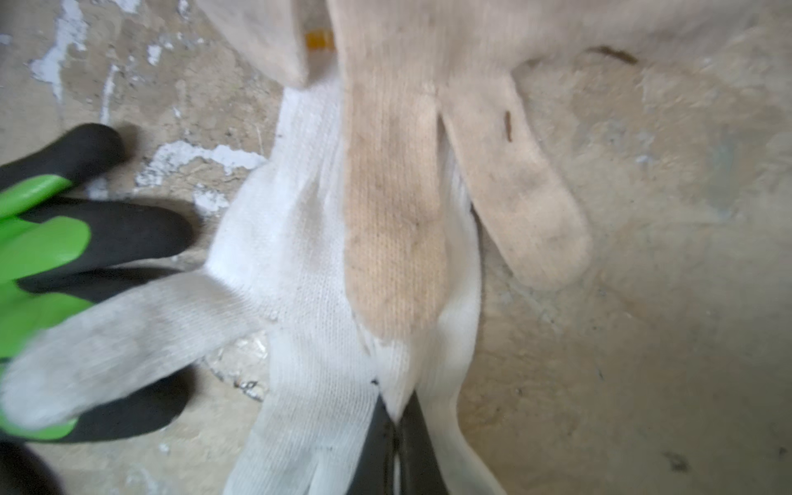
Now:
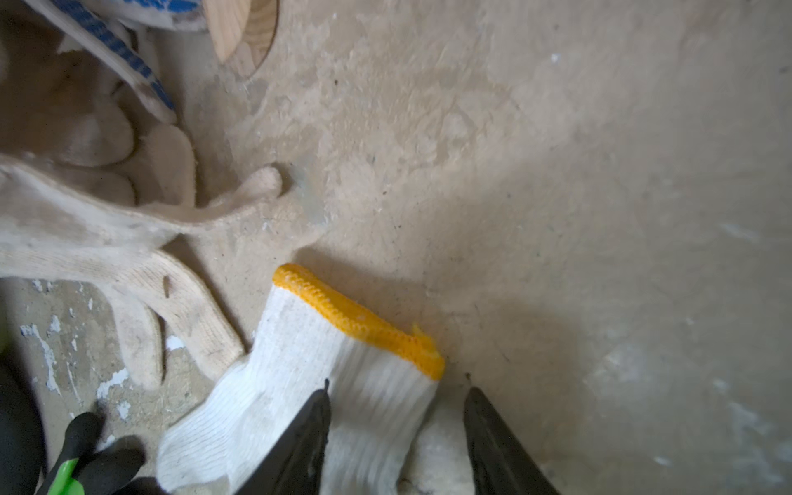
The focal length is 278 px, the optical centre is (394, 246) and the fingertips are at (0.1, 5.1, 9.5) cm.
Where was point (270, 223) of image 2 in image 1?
[651, 162]
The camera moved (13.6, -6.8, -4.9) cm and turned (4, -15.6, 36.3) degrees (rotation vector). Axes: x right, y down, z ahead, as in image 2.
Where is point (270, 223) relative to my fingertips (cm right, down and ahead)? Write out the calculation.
In image 1: (651, 162)
Lens distortion: small
Without the rotation = (651, 162) rotated by (-4, 15.6, -36.3) degrees = (678, -38)
Parallax in x = 678 - 270 = 408 px
Pixels from centre = 678 - 394 = 284 px
Depth = (focal length · move right - pixels from centre · move ahead) / parallax = (278 · 13.6 - 284 · (-4.9)) / 408 = (3780.8 - (-1391.6)) / 408 = 5172.4 / 408 = 12.7 cm
Right of the camera = (x - centre x) · depth / focal length = (270 - 394) · 12.7 / 278 = -5.7 cm
Down from the camera = (y - centre y) · depth / focal length = (223 - 246) · 12.7 / 278 = -1.1 cm
Offset = (right, down, depth) - fingertips = (-5.7, -1.1, 12.7) - (0.1, 5.1, 9.5) = (-5.8, -6.2, 3.2) cm
Between the fingers? no
